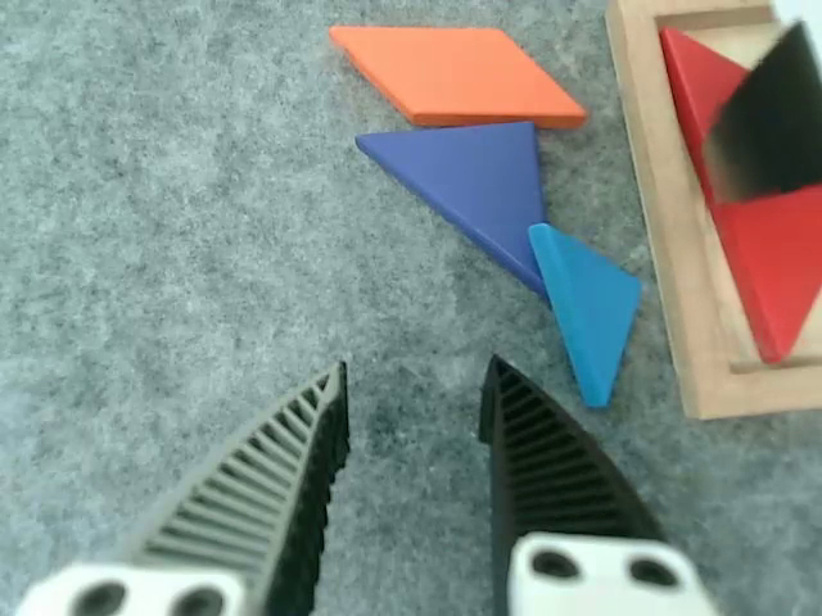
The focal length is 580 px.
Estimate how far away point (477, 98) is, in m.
0.16
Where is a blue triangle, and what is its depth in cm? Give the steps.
Location: (585, 300)
Edge pixels: (556, 319), (640, 291)
Size in the image = √((640 - 556)² + (319 - 291)²) = 89 px
True size ≈ 2.3 cm
Distance = focal length × true size / size in the image = 580 × 2.3 / 89 = 15.0 cm
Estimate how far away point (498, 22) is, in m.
0.17
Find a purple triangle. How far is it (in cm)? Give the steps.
Location: (474, 180)
Edge pixels: (447, 219), (527, 122)
Size in the image = √((527 - 447)² + (219 - 122)²) = 126 px
True size ≈ 3.4 cm
Distance = focal length × true size / size in the image = 580 × 3.4 / 126 = 15.7 cm
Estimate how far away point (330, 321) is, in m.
0.15
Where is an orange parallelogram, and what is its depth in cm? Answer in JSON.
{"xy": [456, 75], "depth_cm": 15.8}
